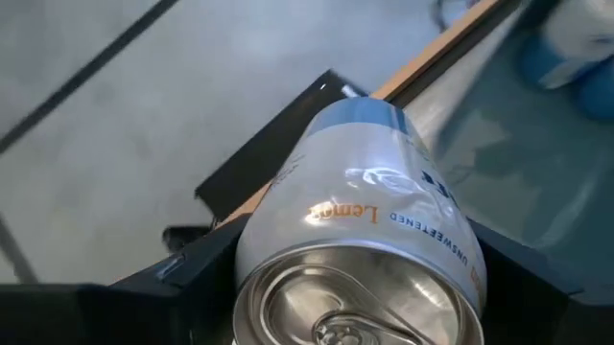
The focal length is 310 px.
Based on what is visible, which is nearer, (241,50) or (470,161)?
(470,161)

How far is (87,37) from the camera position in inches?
61.23

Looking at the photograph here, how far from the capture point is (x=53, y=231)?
1.409m

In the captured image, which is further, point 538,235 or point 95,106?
point 95,106

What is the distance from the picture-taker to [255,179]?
0.752 meters

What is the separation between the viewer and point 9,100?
5.148ft

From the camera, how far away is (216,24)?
4.765ft

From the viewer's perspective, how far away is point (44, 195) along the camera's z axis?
144.7cm

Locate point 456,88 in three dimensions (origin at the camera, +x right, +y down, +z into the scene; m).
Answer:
(0.171, -0.102, 0.361)

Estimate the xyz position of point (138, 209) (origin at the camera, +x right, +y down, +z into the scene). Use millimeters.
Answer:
(-753, 148, 1358)

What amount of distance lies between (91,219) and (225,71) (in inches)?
35.58

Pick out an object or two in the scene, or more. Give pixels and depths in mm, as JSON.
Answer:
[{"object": "pale can", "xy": [369, 230], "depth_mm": 68}]

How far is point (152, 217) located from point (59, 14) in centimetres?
122.3

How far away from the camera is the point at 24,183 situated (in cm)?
147.4

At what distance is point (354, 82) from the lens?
130.7 cm

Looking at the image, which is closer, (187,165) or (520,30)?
(520,30)

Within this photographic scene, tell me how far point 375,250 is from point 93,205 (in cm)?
166.5

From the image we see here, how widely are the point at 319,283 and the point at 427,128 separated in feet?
1.058
